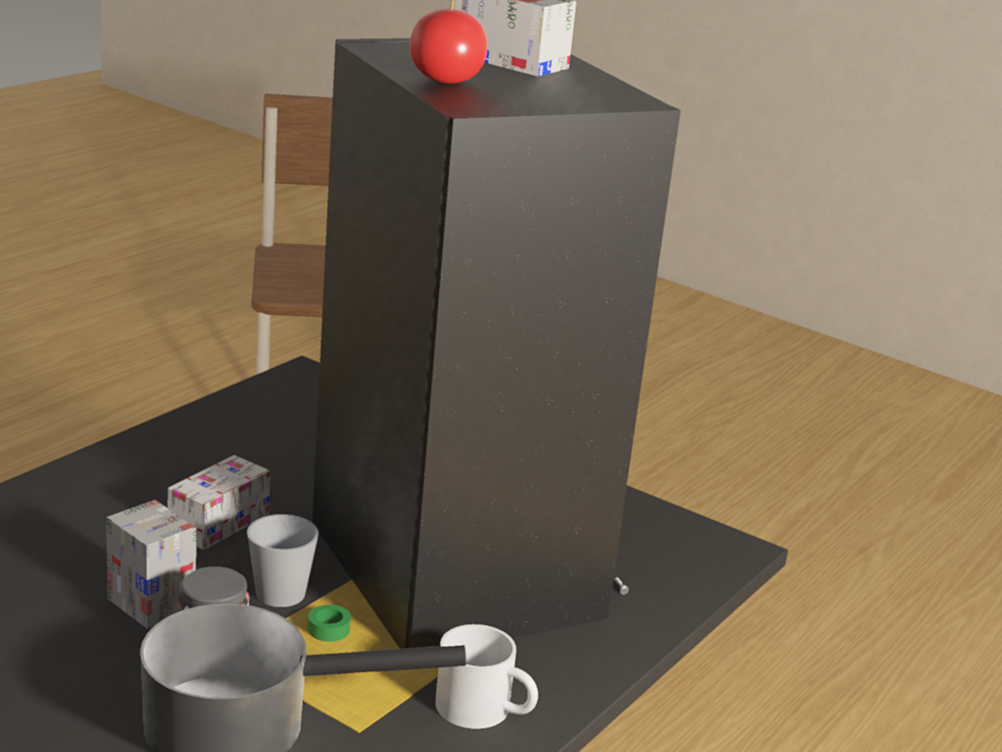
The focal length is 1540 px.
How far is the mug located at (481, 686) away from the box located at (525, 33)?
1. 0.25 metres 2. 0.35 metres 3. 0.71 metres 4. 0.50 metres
3

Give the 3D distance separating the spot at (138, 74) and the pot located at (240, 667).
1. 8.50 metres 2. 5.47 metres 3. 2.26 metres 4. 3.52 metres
2

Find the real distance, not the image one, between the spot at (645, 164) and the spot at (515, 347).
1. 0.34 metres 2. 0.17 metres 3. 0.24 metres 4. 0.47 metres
3

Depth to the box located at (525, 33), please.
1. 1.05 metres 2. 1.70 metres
2

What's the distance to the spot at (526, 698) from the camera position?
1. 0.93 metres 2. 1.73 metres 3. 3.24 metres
2

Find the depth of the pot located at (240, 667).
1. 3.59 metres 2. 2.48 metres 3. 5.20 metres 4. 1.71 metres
4

